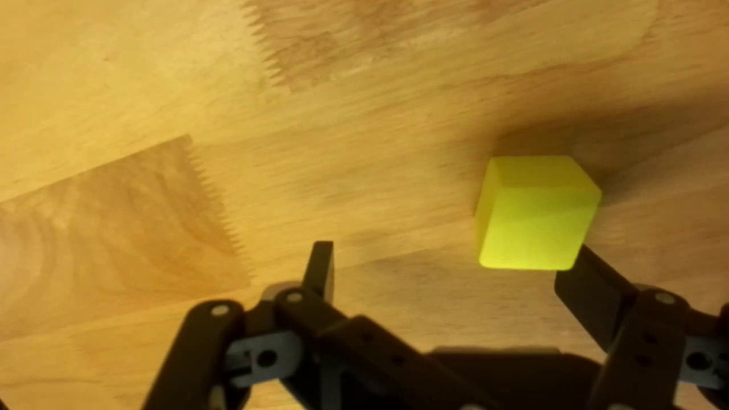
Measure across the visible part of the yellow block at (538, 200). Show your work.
True size ≈ 4.0 cm
Edges: (536, 269), (540, 156)
Size in the image = √((540 − 536)² + (269 − 156)²) = 113 px
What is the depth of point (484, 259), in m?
0.14
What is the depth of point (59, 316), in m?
0.24
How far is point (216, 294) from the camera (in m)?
0.21
